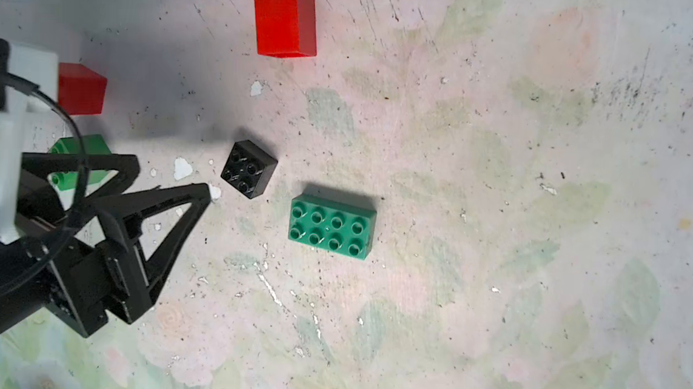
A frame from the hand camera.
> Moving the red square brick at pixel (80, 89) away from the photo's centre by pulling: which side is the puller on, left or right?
Left.
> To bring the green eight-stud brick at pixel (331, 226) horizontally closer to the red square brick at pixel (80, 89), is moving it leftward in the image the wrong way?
No.
